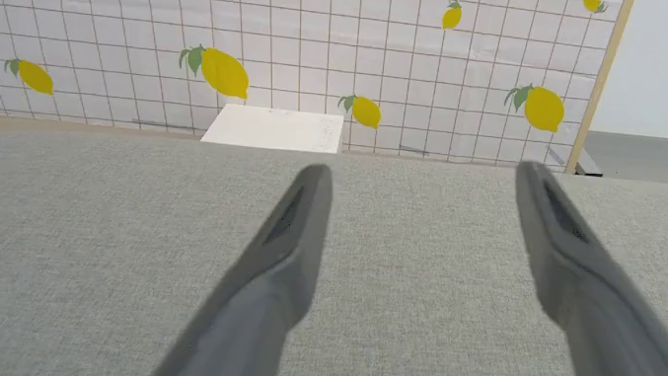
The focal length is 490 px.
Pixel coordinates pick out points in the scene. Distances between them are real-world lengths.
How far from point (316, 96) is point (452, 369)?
72.1 centimetres

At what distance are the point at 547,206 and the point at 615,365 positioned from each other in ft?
0.118

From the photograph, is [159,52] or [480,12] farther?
[159,52]

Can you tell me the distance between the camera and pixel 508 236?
0.313m

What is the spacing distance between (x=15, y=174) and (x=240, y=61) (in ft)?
1.822

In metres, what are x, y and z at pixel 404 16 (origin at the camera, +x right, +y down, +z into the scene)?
(0.118, -0.294, 0.790)

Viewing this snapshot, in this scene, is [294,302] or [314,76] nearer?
[294,302]

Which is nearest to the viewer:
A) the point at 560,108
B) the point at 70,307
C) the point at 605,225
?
the point at 70,307

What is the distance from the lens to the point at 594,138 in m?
1.089

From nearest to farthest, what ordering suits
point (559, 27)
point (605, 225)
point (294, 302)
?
point (294, 302) < point (605, 225) < point (559, 27)

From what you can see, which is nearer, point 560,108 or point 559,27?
point 559,27

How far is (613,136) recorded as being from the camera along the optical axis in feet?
3.539

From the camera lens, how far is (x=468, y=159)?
0.939m

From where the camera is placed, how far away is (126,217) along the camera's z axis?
32.4cm

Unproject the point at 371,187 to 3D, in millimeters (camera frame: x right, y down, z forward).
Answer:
(29, -1, 362)

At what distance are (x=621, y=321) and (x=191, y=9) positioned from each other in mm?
871

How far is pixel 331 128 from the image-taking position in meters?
0.878

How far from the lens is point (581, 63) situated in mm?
799

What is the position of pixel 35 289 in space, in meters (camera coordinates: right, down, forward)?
(-0.153, 0.052, 0.273)

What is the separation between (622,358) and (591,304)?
1.0cm

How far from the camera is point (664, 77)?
971 mm

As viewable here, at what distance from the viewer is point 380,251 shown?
29.9 cm

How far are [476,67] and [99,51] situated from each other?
67.4cm
